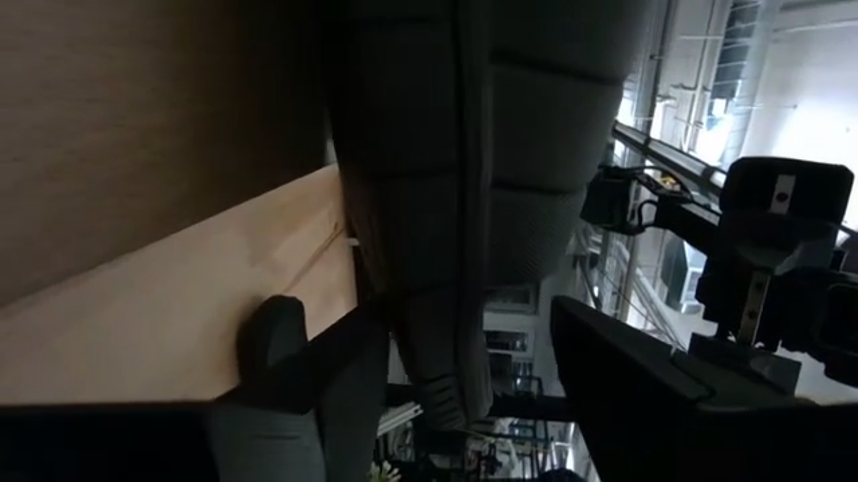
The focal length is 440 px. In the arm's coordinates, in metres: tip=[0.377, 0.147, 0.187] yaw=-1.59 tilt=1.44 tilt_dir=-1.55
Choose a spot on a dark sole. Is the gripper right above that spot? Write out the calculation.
Dark sole: at (456, 159)
Where the gripper would land: (472, 321)
Offset right in the image ≈ -0.015 m
Offset up in the image ≈ 0.042 m
Image right, in the arm's axes = (cos(yaw), sin(yaw)) = (cos(-1.59), sin(-1.59)) = (-0.019, -1.000)
Image up, in the arm's axes = (-sin(yaw), cos(yaw)) = (1.000, -0.019)
Move = offset right * image right + offset up * image up = -0.015 * (-0.019, -1.000) + 0.042 * (1.000, -0.019) = (0.042, 0.014) m
Goal = tip + move = (0.377, 0.147) + (0.042, 0.014) = (0.419, 0.161) m
Distance to move = sqrt(0.042^2 + 0.014^2) = 0.044 m
Lined up (within 0.02 m)? 0.044 >= 0.02, so no
